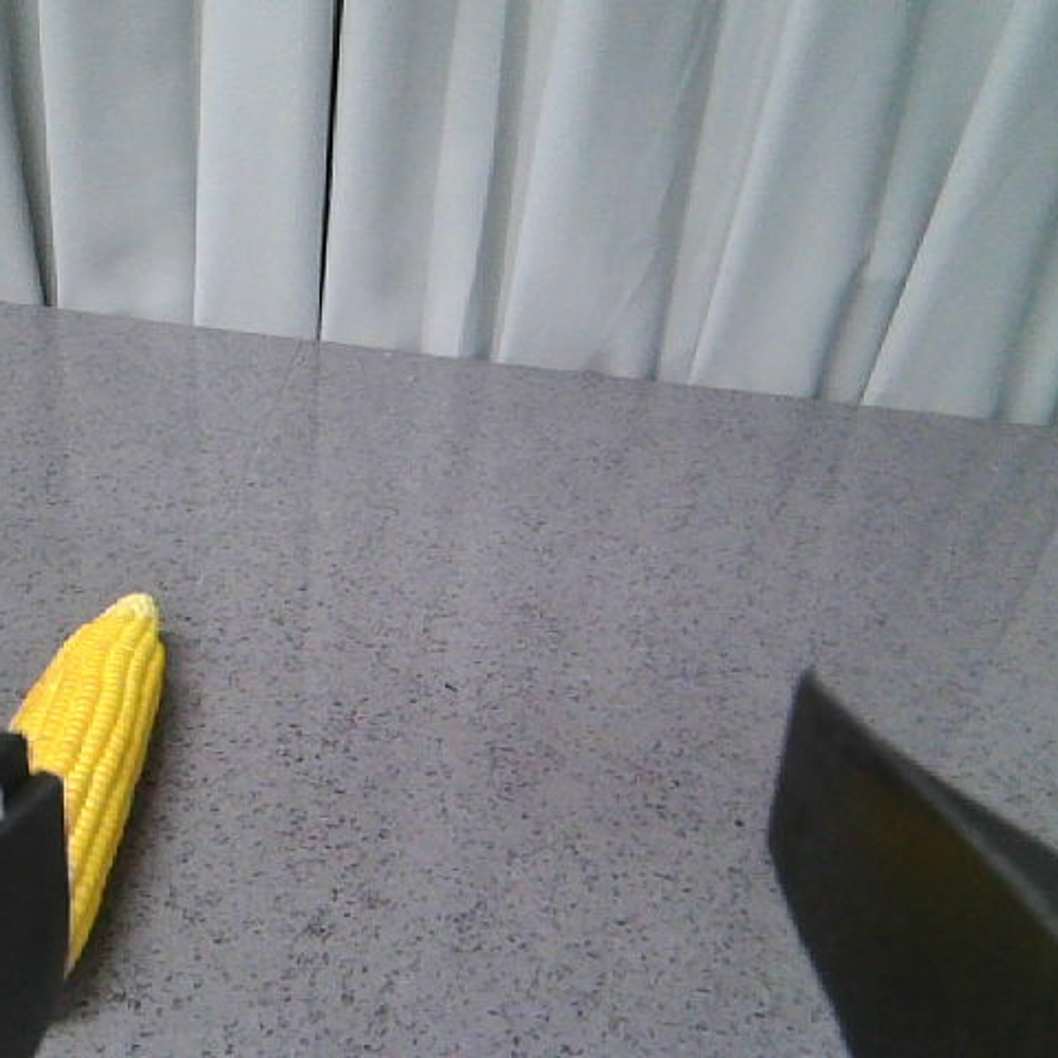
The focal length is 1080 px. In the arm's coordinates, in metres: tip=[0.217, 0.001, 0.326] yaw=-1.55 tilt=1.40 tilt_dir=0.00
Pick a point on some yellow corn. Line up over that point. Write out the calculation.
Yellow corn: pixel (87, 715)
Spot straight below the gripper: below the picture
Offset right in the picture: about -0.099 m
Offset up in the picture: about 0.204 m
Picture right, in the arm's axes = (cos(yaw), sin(yaw)) = (cos(-1.55), sin(-1.55)) = (0.021, -1.000)
Picture up, in the arm's axes = (-sin(yaw), cos(yaw)) = (1.000, 0.021)
Move = offset right * picture right + offset up * picture up = -0.099 * (0.021, -1.000) + 0.204 * (1.000, 0.021) = (0.202, 0.103) m
Goal = tip + move = (0.217, 0.001) + (0.202, 0.103) = (0.419, 0.104) m
Length of the move = sqrt(0.202^2 + 0.103^2) = 0.227 m
Lined up already (within 0.02 m)? 0.227 >= 0.02, so no
